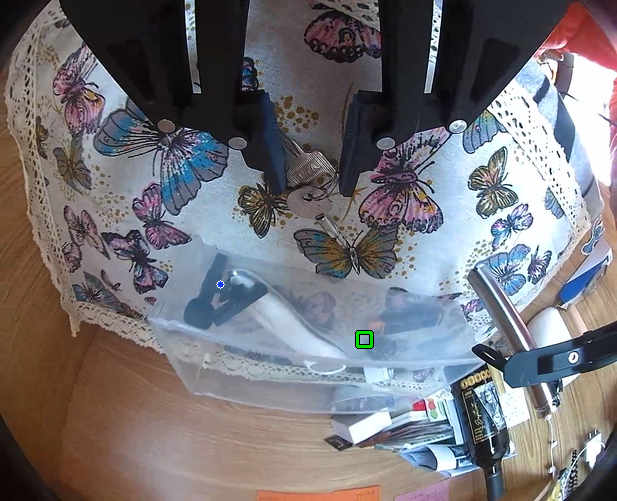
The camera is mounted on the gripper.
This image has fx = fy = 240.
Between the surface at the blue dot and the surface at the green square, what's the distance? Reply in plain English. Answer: Measured in 3D, the distance from the surface at the blue dot to the surface at the green square is 3.9 inches.
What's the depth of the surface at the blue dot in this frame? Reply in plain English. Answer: The surface at the blue dot is at a depth of 5.7 inches.
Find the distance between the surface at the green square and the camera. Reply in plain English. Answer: Along the camera's viewing axis, the surface at the green square is 5.7 inches out.
